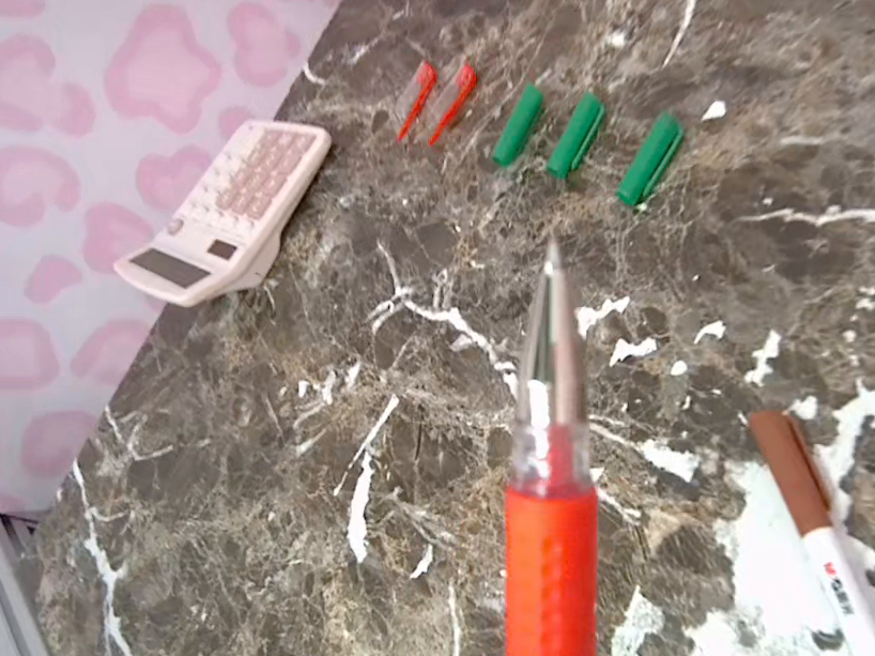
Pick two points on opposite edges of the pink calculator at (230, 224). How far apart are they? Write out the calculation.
True size: about 14.4 cm
Edges: (163, 298), (320, 129)
Apparent size = sqrt((320 - 163)^2 + (298 - 129)^2) = 231 px
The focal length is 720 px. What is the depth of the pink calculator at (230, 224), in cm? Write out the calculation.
Distance = focal length * true size / apparent size = 720 * 14.4 / 231 = 44.9 cm
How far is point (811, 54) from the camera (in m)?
0.308
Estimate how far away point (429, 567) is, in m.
0.316
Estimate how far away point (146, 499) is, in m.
0.456
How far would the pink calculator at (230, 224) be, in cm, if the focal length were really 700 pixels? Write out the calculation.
Distance = focal length * true size / apparent size = 700 * 14.4 / 231 = 43.6 cm
